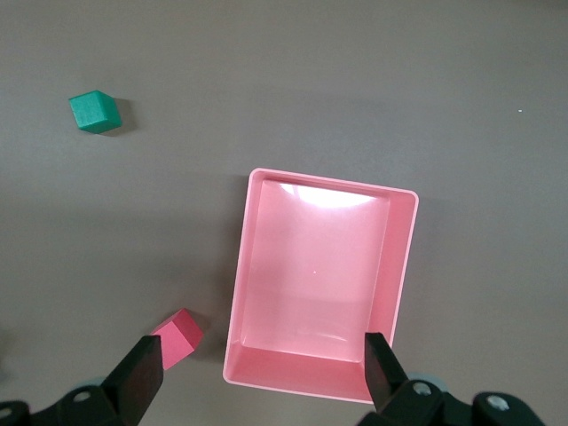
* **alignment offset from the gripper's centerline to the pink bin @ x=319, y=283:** right by 73 millimetres, down by 108 millimetres
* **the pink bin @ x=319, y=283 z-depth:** 590 millimetres
